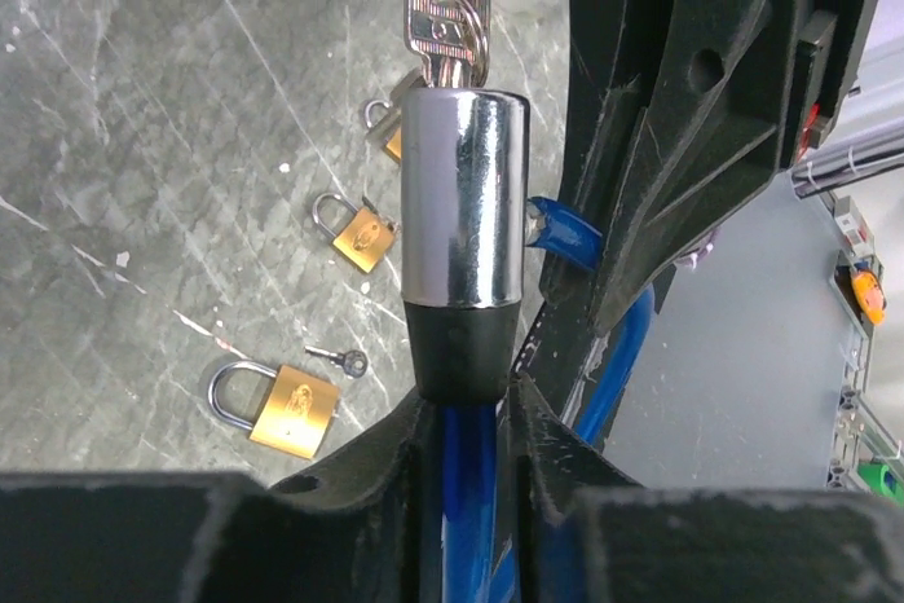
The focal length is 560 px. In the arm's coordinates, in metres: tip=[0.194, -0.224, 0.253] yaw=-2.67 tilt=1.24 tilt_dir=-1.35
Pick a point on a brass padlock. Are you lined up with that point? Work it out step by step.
Brass padlock: pixel (364, 240)
Where the gripper would land if lowered straight down: (272, 424)
Gap right in the image ≈ 0.045 m
Gap up in the image ≈ 0.128 m
Image right, in the arm's axes = (cos(yaw), sin(yaw)) = (cos(-2.67), sin(-2.67)) = (-0.891, -0.454)
Image up, in the arm's axes = (-sin(yaw), cos(yaw)) = (0.454, -0.891)
Move = gap right * image right + gap up * image up = 0.045 * (-0.891, -0.454) + 0.128 * (0.454, -0.891) = (0.018, -0.134) m
Target = tip + move = (0.194, -0.224) + (0.018, -0.134) = (0.212, -0.358) m
Distance to move = sqrt(0.018^2 + (-0.134)^2) = 0.135 m
Lined up (within 0.02 m)? 0.135 >= 0.02, so no
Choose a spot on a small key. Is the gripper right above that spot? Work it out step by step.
Small key: pixel (352, 361)
Where the gripper would land if lowered straight down: (272, 424)
Gap right in the image ≈ 0.050 m
Gap up in the image ≈ 0.045 m
Image right, in the arm's axes = (cos(yaw), sin(yaw)) = (cos(-2.67), sin(-2.67)) = (-0.891, -0.454)
Image up, in the arm's axes = (-sin(yaw), cos(yaw)) = (0.454, -0.891)
Move = gap right * image right + gap up * image up = 0.050 * (-0.891, -0.454) + 0.045 * (0.454, -0.891) = (-0.024, -0.063) m
Target = tip + move = (0.194, -0.224) + (-0.024, -0.063) = (0.170, -0.287) m
Distance to move = sqrt((-0.024)^2 + (-0.063)^2) = 0.067 m
Lined up (within 0.02 m)? 0.067 >= 0.02, so no
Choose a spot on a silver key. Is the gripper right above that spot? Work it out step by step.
Silver key: pixel (455, 70)
Where the gripper would land if lowered straight down: (272, 424)
Gap right in the image ≈ -0.034 m (as if seen from straight overhead; perspective puts the point's pixel right of the landing spot)
Gap up in the image ≈ 0.053 m
Image right, in the arm's axes = (cos(yaw), sin(yaw)) = (cos(-2.67), sin(-2.67)) = (-0.891, -0.454)
Image up, in the arm's axes = (-sin(yaw), cos(yaw)) = (0.454, -0.891)
Move = gap right * image right + gap up * image up = -0.034 * (-0.891, -0.454) + 0.053 * (0.454, -0.891) = (0.054, -0.032) m
Target = tip + move = (0.194, -0.224) + (0.054, -0.032) = (0.248, -0.256) m
Distance to move = sqrt(0.054^2 + (-0.032)^2) = 0.063 m
Lined up (within 0.02 m)? 0.063 >= 0.02, so no
